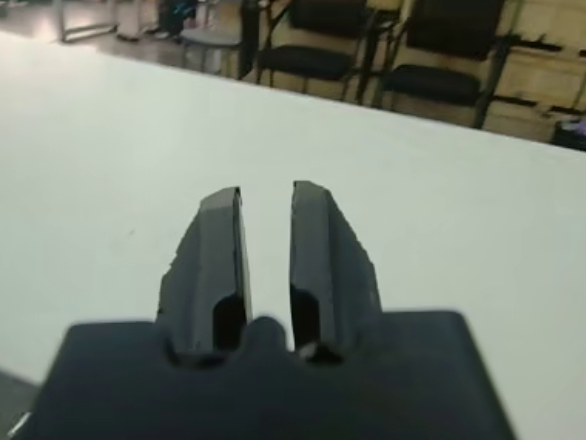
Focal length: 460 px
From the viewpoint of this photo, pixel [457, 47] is 234 cm away.
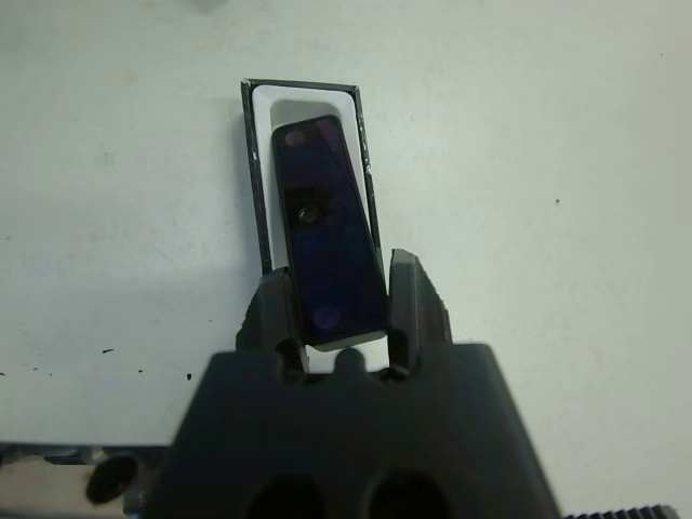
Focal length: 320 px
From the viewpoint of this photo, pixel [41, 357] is 12 cm away.
